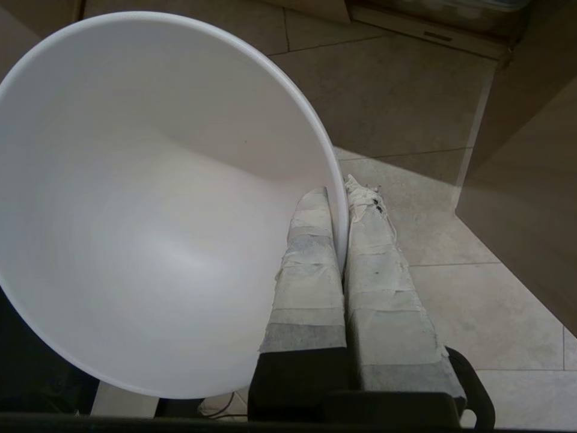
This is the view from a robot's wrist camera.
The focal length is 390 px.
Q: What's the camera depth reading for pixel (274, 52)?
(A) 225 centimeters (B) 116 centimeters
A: (B) 116 centimeters
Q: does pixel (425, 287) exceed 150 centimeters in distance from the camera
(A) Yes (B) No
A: (B) No
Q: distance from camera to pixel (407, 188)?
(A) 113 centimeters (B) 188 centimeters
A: (A) 113 centimeters
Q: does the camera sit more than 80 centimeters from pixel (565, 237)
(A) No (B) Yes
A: (A) No
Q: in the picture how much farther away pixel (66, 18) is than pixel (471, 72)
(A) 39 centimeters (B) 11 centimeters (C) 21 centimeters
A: (C) 21 centimeters
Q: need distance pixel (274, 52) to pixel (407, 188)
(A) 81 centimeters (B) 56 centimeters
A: (B) 56 centimeters
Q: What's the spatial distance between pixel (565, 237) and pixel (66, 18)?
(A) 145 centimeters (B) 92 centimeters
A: (A) 145 centimeters
